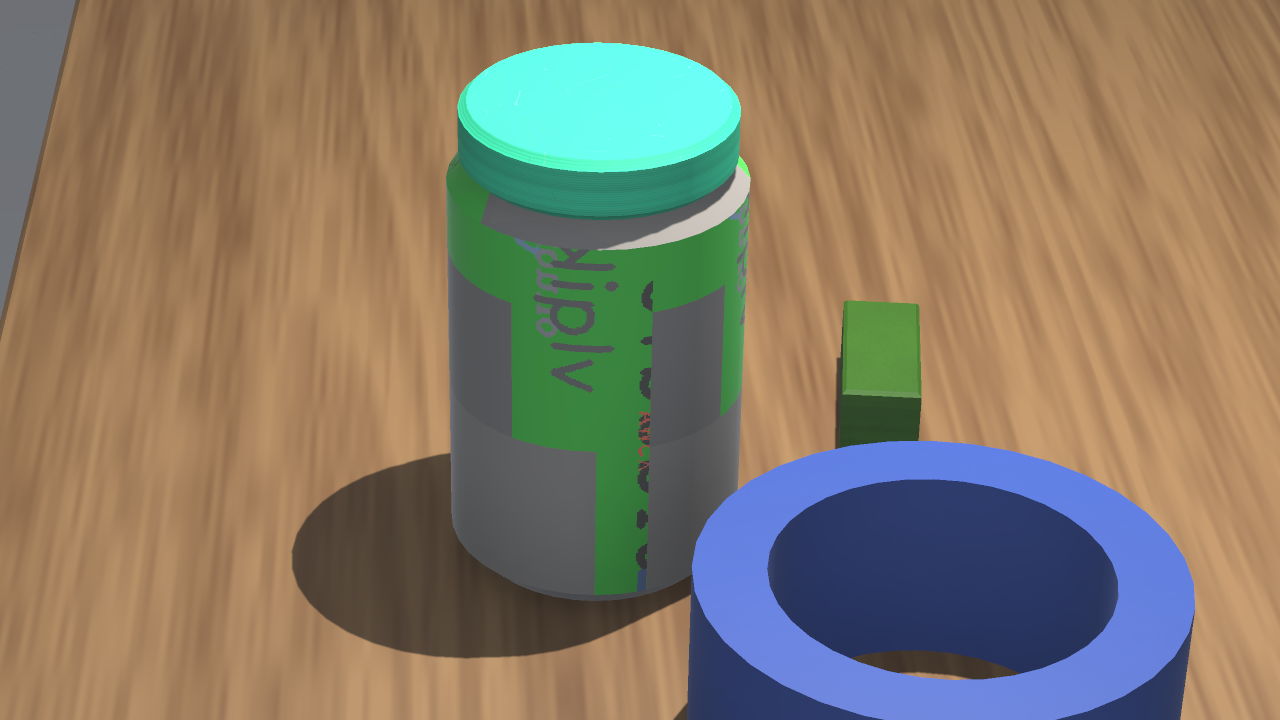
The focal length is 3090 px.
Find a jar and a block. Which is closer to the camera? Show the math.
Jar: at (595, 316), depth ≈ 69.4 cm
Block: at (879, 373), depth ≈ 79.6 cm
Comparison: 69.4 < 79.6
Answer: jar
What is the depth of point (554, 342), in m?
0.699
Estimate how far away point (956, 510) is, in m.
0.706
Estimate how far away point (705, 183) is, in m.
0.692
